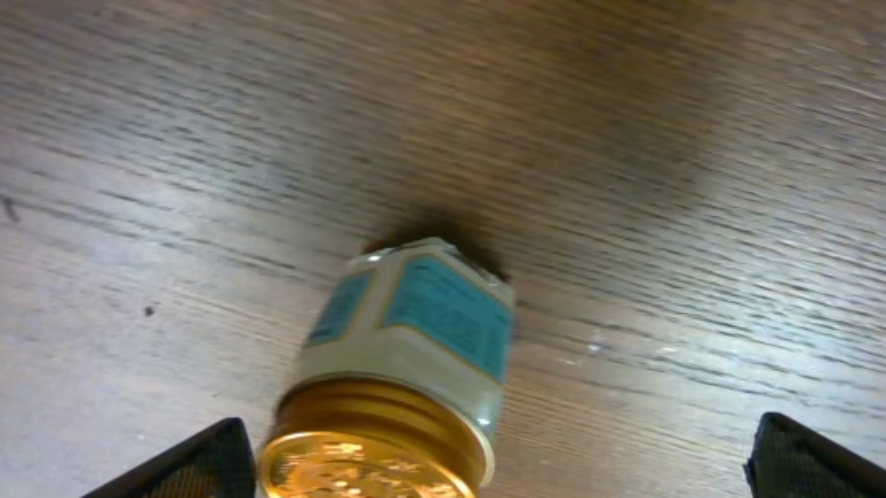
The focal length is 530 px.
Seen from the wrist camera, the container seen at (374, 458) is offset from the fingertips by 2.0 cm to the left.
